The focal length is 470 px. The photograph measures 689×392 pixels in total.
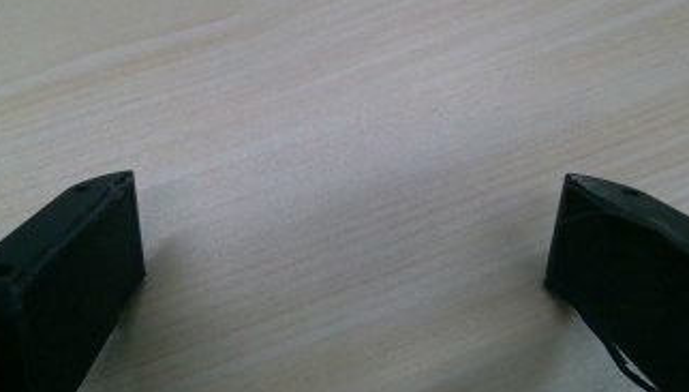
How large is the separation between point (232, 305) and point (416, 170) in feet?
0.174

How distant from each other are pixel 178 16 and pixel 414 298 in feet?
0.333

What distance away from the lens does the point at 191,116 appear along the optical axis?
0.117m

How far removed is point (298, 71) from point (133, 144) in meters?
0.047

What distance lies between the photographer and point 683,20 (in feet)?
0.457

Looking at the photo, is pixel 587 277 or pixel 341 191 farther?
pixel 341 191

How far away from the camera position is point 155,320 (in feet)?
0.316

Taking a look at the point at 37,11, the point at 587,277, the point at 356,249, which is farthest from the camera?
the point at 37,11

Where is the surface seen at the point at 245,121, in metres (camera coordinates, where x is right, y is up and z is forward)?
(-0.026, 0.019, 0.117)

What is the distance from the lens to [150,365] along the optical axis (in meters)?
0.093

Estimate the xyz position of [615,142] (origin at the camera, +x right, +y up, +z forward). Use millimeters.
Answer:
(67, 14, 121)

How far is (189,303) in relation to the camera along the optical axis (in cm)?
9.8

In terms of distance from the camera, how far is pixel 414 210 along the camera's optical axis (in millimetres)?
110

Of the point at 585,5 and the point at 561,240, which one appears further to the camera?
the point at 585,5

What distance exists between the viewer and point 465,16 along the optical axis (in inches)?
5.34

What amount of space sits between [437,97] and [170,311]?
8.4 cm

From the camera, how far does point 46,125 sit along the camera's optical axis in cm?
11.3

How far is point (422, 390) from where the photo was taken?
0.095m

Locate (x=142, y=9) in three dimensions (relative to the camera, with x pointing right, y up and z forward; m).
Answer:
(-0.060, 0.055, 0.130)

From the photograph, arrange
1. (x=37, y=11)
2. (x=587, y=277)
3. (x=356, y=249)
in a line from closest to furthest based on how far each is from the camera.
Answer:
(x=587, y=277) < (x=356, y=249) < (x=37, y=11)

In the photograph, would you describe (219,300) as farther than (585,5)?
No

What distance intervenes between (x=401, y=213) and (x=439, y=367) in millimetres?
34

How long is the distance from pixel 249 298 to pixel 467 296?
4.7 centimetres
